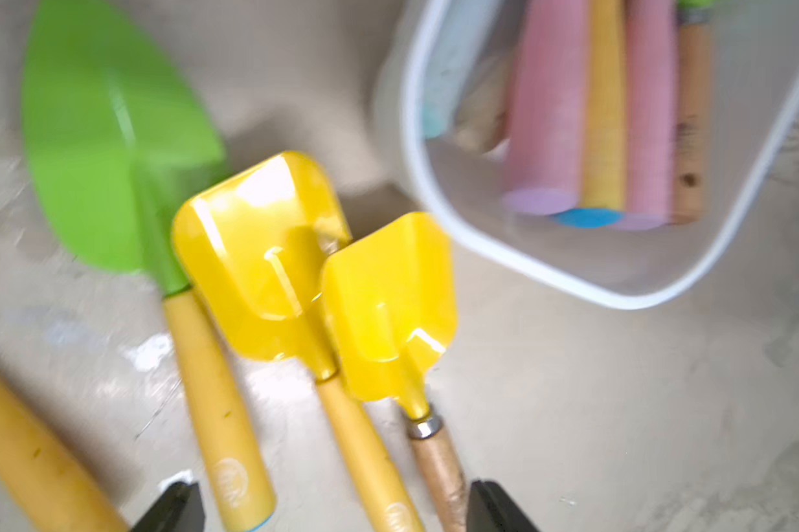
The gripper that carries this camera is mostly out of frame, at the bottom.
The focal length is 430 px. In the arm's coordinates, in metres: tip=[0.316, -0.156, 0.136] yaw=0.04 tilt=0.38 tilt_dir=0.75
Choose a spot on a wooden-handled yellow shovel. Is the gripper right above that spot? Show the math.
Wooden-handled yellow shovel: at (389, 298)
Spot straight below the gripper: (267, 324)
Offset right in the image ~ 0.054 m
Offset up in the image ~ 0.009 m
Image right, in the arm's axes = (cos(yaw), sin(yaw)) = (cos(0.04), sin(0.04)) = (0.999, 0.040)
Image up, in the arm's axes = (-sin(yaw), cos(yaw)) = (-0.040, 0.999)
Move = offset right * image right + offset up * image up = 0.054 * (0.999, 0.040) + 0.009 * (-0.040, 0.999) = (0.054, 0.011) m
Target = tip + move = (0.316, -0.156) + (0.054, 0.011) = (0.370, -0.145) m
Distance to move = sqrt(0.054**2 + 0.011**2) = 0.055 m
Lined up (within 0.02 m)? 0.055 >= 0.02, so no
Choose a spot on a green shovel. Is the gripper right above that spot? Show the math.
Green shovel: at (112, 149)
Spot straight below the gripper: (267, 324)
Offset right in the image ~ -0.054 m
Offset up in the image ~ 0.071 m
Image right, in the arm's axes = (cos(yaw), sin(yaw)) = (cos(0.04), sin(0.04)) = (0.999, 0.040)
Image up, in the arm's axes = (-sin(yaw), cos(yaw)) = (-0.040, 0.999)
Move = offset right * image right + offset up * image up = -0.054 * (0.999, 0.040) + 0.071 * (-0.040, 0.999) = (-0.057, 0.069) m
Target = tip + move = (0.316, -0.156) + (-0.057, 0.069) = (0.259, -0.087) m
Distance to move = sqrt((-0.057)**2 + 0.069**2) = 0.089 m
Lined up (within 0.02 m)? 0.089 >= 0.02, so no
